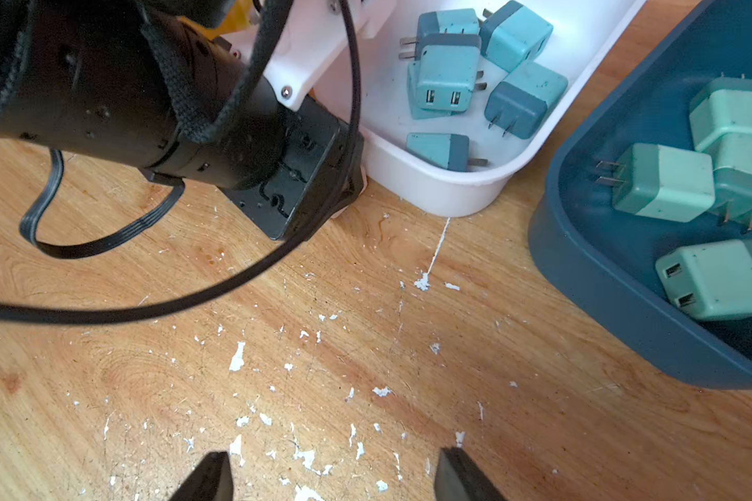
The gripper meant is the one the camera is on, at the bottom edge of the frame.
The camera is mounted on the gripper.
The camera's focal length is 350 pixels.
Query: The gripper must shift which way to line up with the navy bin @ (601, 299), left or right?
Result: right
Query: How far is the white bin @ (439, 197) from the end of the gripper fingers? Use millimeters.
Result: 182 mm
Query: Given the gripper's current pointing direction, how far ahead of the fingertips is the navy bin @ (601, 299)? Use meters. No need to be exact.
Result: 0.11 m
